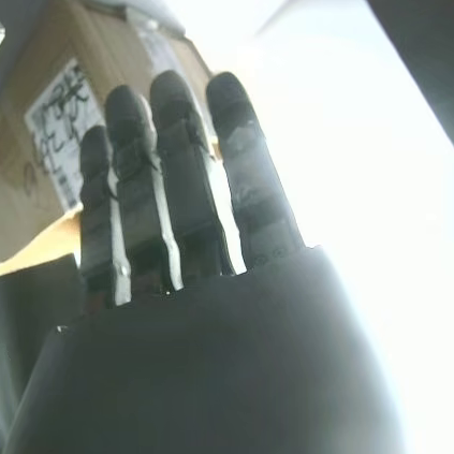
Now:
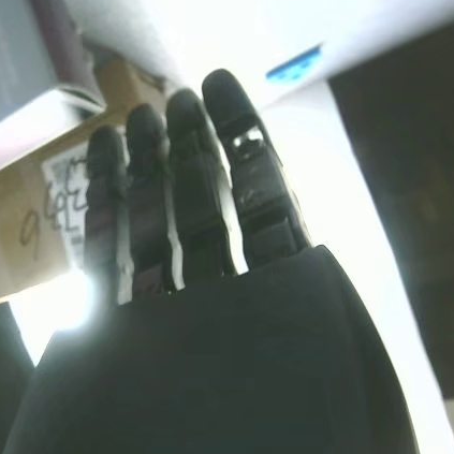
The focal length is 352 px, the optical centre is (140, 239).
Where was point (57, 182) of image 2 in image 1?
[38, 130]
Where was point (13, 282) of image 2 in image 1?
[28, 231]
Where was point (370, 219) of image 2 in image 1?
[419, 110]
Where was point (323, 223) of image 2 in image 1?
[363, 128]
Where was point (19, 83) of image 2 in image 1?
out of view
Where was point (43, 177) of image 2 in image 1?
[27, 129]
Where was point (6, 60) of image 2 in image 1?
out of view
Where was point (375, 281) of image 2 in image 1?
[434, 183]
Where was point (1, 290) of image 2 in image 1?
[23, 240]
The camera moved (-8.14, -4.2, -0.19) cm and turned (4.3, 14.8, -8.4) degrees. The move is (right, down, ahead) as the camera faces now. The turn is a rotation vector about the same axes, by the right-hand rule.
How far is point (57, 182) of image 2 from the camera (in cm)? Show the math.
In image 1: (38, 130)
Lens distortion: small
Without the rotation = (38, 130) rotated by (-4.3, -14.8, 8.4) degrees = (-49, 126)
Disparity in x = -49 - 57 = -106 px
Pixels from centre = -49 - 140 = -189 px
Depth = (focal length · move right - pixels from centre · move ahead) / disparity = (352 · (-8.14) - (-189) · (-0.19)) / (-106) = (-2865.28 - 35.91) / (-106) = -2901.19 / (-106) = 27.4 cm
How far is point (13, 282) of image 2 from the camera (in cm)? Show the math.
In image 1: (28, 231)
Lens distortion: small
Without the rotation = (28, 231) rotated by (-4.3, -14.8, 8.4) degrees = (-83, 233)
Disparity in x = -83 - 13 = -96 px
Pixels from centre = -83 - 140 = -223 px
Depth = (focal length · move right - pixels from centre · move ahead) / disparity = (352 · (-8.14) - (-223) · (-0.19)) / (-96) = (-2865.28 - 42.37) / (-96) = -2907.65 / (-96) = 30.3 cm
